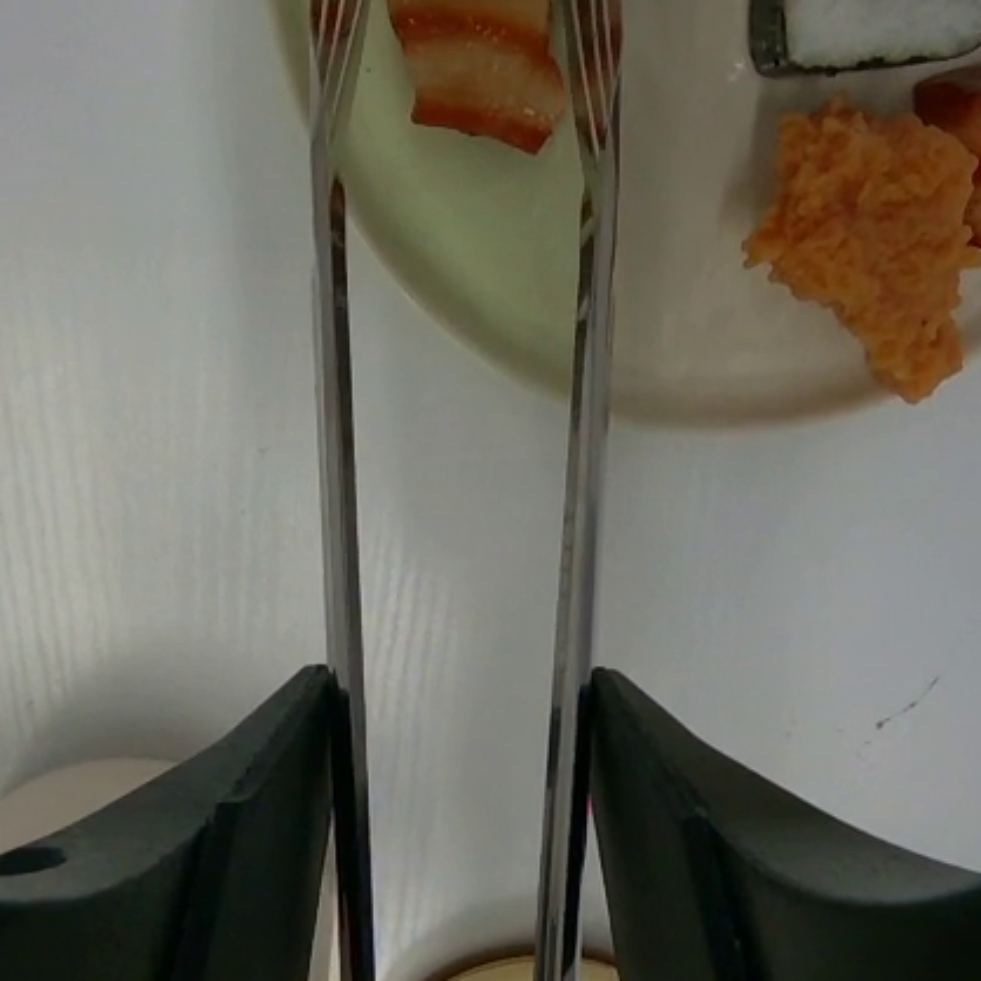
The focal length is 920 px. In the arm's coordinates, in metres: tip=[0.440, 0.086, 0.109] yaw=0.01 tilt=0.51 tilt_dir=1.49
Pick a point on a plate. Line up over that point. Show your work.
Plate: at (468, 219)
Going straight down, the gripper lands at: (445, 505)
Gap right in the picture ≈ 0.007 m
Gap up in the picture ≈ 0.070 m
Picture right, in the arm's axes = (cos(yaw), sin(yaw)) = (cos(0.01), sin(0.01)) = (1.000, 0.010)
Picture up, in the arm's axes = (-sin(yaw), cos(yaw)) = (-0.010, 1.000)
Move = gap right × picture right + gap up × picture up = 0.007 × (1.000, 0.010) + 0.070 × (-0.010, 1.000) = (0.006, 0.070) m
Target = tip + move = (0.440, 0.086) + (0.006, 0.070) = (0.446, 0.156) m
Distance to move = √(0.006² + 0.070²) = 0.070 m
Lined up before moving (within 0.02 m)? 0.070 ≥ 0.02, so no
